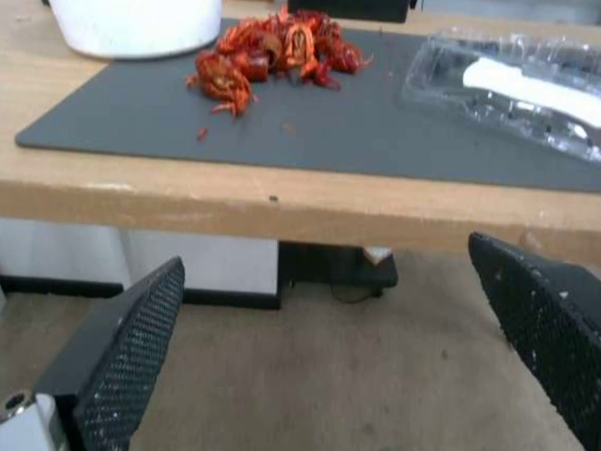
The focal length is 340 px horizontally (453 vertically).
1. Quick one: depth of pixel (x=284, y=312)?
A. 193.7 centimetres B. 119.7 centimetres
B
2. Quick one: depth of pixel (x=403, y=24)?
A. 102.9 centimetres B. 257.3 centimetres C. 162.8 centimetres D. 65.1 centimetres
D
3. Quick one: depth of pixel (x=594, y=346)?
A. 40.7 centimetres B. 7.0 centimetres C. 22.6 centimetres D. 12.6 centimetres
B
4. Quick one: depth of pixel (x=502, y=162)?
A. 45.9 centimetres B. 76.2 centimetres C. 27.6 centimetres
C
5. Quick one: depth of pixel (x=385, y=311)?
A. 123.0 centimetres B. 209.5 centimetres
A
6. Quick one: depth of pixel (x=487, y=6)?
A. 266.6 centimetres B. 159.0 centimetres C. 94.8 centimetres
A
